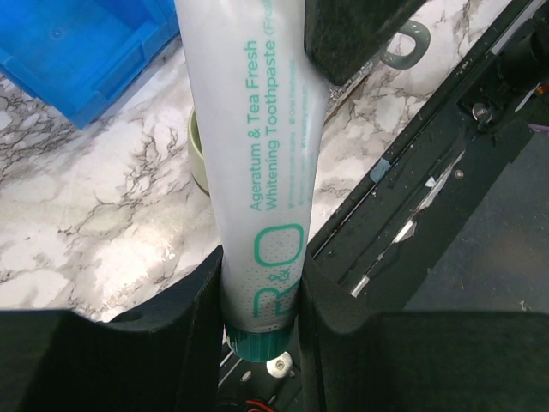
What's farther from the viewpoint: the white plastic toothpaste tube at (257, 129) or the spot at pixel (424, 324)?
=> Looks like the white plastic toothpaste tube at (257, 129).
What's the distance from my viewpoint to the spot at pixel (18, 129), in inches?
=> 15.0 inches or so.
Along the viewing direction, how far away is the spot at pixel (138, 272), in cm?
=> Roughly 37.7 centimetres.
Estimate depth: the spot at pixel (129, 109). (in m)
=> 0.403 metres, roughly.
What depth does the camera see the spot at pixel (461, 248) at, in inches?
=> Estimated at 17.3 inches.
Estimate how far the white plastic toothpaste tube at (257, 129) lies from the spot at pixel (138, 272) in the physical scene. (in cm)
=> Just about 34.6 centimetres.
